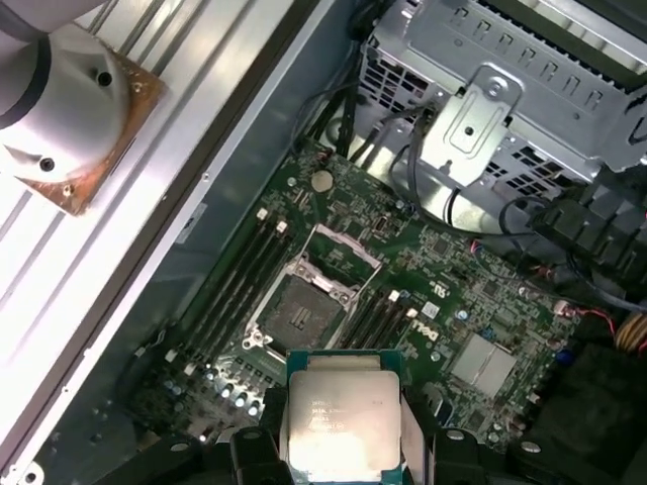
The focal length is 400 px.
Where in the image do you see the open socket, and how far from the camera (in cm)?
(304, 308), 36.1 cm

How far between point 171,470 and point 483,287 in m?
0.33

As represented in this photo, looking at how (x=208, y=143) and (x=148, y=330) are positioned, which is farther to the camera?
(x=148, y=330)

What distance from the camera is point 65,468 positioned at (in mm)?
239

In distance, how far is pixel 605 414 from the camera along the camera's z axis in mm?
275

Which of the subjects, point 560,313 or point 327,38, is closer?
point 327,38

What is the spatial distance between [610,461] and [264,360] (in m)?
0.26

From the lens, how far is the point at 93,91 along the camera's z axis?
34.2 centimetres

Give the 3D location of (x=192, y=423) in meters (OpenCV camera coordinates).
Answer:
(-0.116, 0.159, 0.358)

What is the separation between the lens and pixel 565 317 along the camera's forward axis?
0.36 meters

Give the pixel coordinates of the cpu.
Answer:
[343,418]

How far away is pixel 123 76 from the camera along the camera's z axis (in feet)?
1.25

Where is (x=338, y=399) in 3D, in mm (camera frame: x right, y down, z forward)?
(6, 58, 152)

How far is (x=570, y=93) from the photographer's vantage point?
0.29 meters

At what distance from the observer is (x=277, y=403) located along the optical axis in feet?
0.45

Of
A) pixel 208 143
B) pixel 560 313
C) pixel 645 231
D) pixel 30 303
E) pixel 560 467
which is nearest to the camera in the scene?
pixel 560 467

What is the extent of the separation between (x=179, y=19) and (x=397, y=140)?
252 millimetres

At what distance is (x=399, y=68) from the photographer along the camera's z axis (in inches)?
11.80

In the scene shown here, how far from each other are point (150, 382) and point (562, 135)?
0.39 metres
